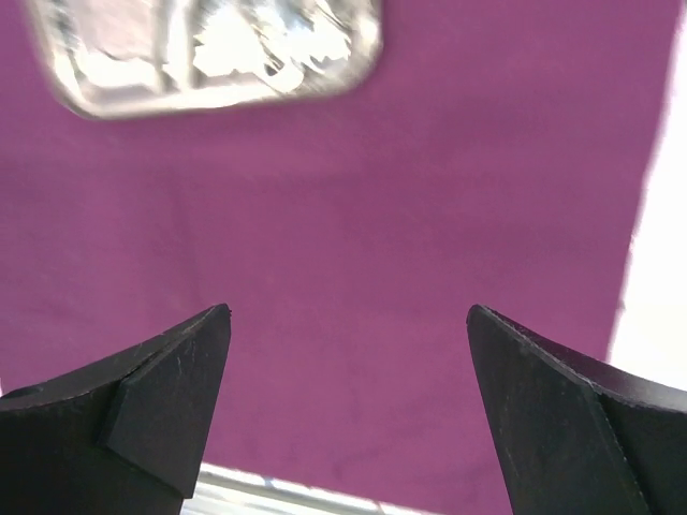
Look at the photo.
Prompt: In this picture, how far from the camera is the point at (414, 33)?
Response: ~23.9cm

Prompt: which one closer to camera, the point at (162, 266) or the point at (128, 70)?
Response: the point at (128, 70)

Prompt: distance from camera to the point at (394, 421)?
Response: ~34.5cm

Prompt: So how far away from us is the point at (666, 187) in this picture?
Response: ~23.4cm

